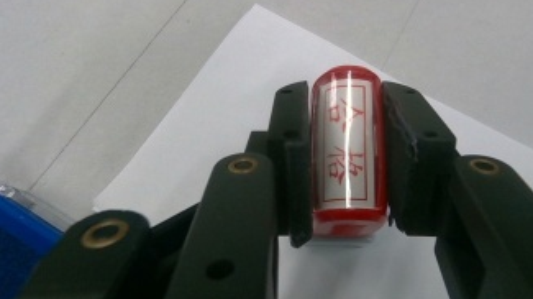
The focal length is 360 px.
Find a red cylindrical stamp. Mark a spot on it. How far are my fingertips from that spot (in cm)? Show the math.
Where the fingertips would meet: at (335, 132), depth ≈ 10.8 cm
Red cylindrical stamp: at (350, 193), depth ≈ 9.9 cm
Forward = object depth − fingertip depth = 9.9 − 10.8 = -0.9 cm
Right of the fingertips ≈ 0.4 cm
Down from the fingertips ≈ 1.7 cm
Straight-line distance = √(forward² + right² + down²) = √((-0.9)² + 0.4² + 1.7²) = 2.0 cm
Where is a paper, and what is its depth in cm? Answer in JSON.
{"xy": [364, 294], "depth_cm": 12.0}
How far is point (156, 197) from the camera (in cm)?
12.7
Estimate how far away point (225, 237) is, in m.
0.060
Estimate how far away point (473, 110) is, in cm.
14.5
